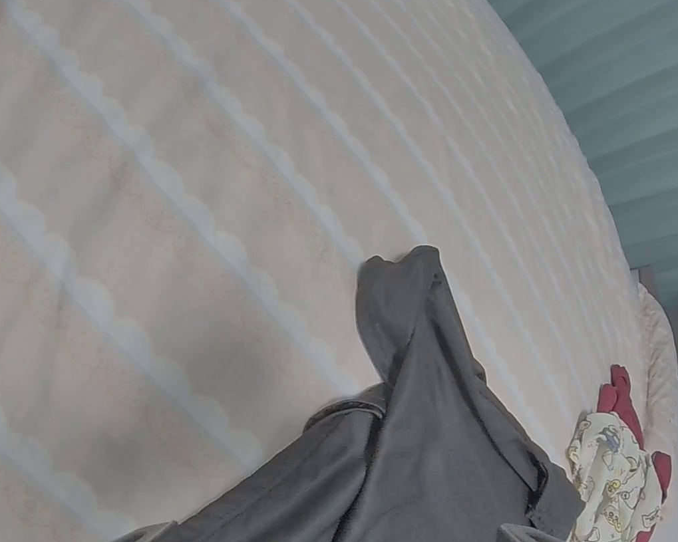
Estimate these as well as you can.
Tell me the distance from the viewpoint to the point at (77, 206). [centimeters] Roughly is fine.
16

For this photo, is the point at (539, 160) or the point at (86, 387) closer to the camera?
point at (86, 387)

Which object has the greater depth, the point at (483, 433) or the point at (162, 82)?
point at (483, 433)

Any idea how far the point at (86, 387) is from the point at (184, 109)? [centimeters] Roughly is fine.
18

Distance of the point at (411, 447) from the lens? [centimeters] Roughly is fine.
23

